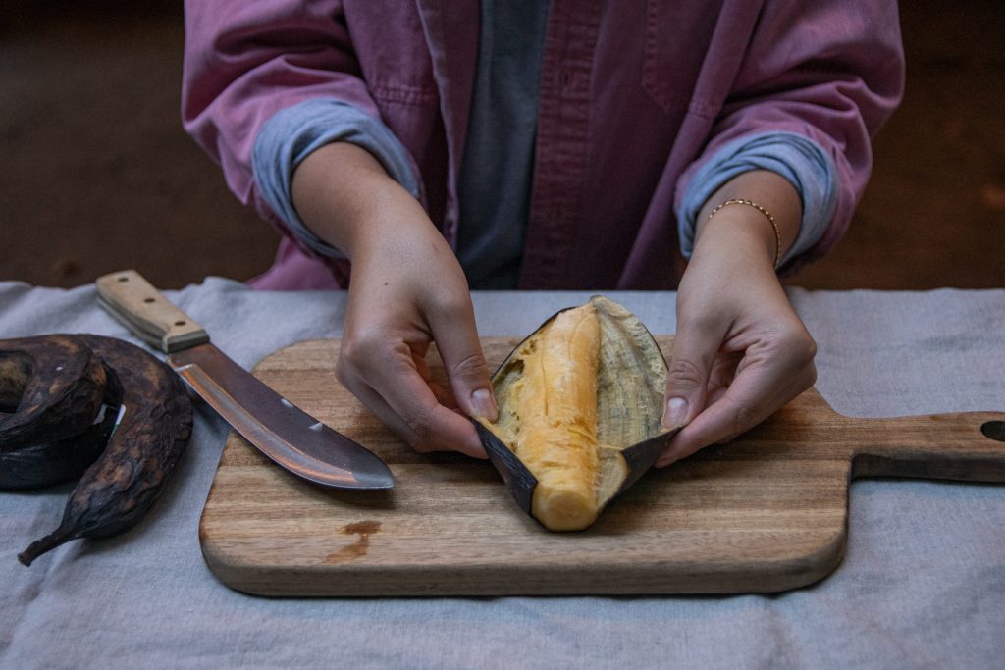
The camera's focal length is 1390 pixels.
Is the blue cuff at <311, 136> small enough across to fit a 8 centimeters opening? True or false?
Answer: false
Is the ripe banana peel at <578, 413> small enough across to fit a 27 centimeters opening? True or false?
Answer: true
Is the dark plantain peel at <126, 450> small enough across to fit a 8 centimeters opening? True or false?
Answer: true
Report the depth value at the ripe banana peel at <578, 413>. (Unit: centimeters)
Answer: It's roughly 89.1 centimeters from the lens.
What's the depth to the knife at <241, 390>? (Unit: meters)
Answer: Approximately 0.951 meters.
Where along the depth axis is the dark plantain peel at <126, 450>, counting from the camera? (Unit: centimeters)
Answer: 87.8 centimeters, roughly.
